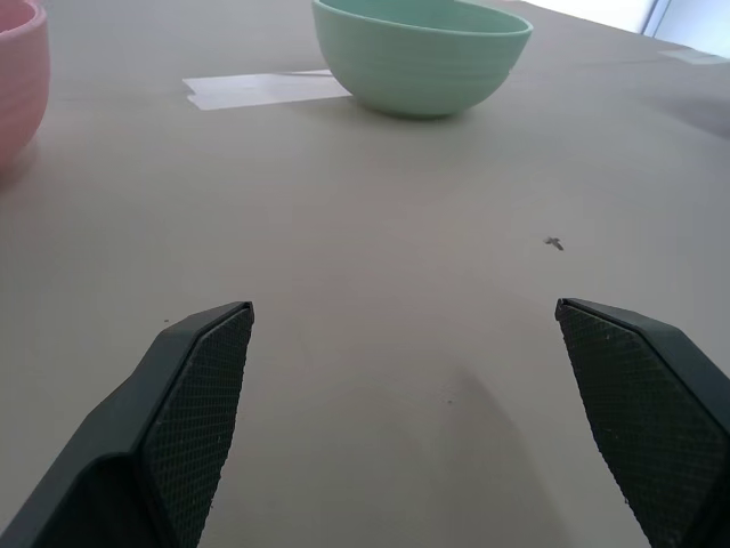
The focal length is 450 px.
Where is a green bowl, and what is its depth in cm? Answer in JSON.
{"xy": [419, 53], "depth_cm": 25.0}
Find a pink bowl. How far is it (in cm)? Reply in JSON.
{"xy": [19, 72], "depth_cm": 17.5}
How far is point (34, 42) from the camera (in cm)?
17.6
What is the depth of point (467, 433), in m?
0.120
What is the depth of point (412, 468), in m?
0.111
